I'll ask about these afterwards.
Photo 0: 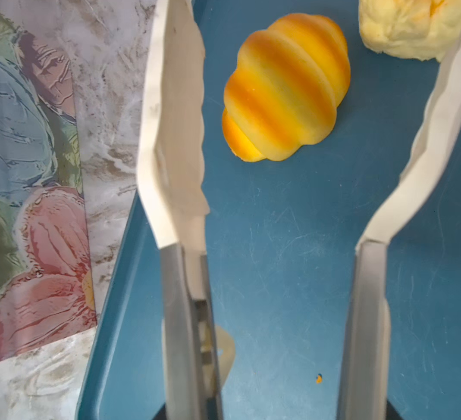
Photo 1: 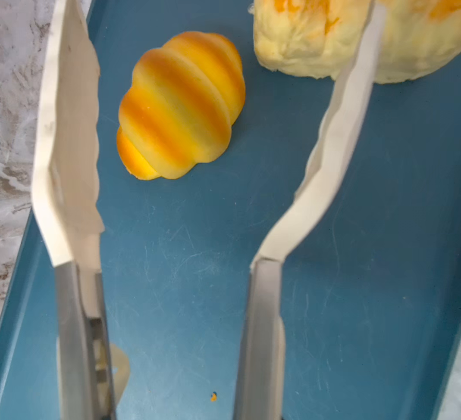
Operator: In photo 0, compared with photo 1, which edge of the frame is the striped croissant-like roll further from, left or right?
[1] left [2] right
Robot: [1]
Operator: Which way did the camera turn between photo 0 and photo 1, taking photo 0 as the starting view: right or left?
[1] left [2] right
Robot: [2]
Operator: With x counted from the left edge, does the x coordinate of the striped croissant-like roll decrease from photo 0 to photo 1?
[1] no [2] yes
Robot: [2]
